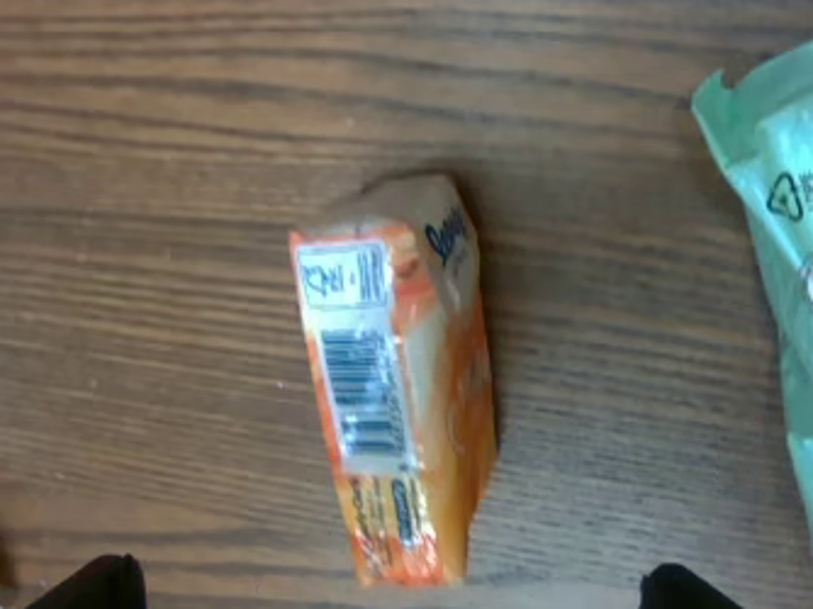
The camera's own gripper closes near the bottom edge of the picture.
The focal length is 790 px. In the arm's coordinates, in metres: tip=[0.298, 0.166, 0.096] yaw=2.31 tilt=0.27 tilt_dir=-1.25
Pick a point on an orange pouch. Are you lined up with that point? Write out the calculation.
Orange pouch: at (385, 256)
Spot straight below the gripper: (489, 365)
Error right in the picture ≈ -0.015 m
Error up in the picture ≈ 0.029 m
Picture right, in the arm's axes = (cos(yaw), sin(yaw)) = (cos(2.31), sin(2.31)) = (-0.674, 0.739)
Picture up, in the arm's axes = (-sin(yaw), cos(yaw)) = (-0.739, -0.674)
Move = error right × picture right + error up × picture up = -0.015 × (-0.674, 0.739) + 0.029 × (-0.739, -0.674) = (-0.011, -0.031) m
New position = tip + move = (0.298, 0.166) + (-0.011, -0.031) = (0.287, 0.135) m
Length of the move = √((-0.011)² + (-0.031)²) = 0.033 m
Lined up (within 0.02 m)? 0.033 ≥ 0.02, so no
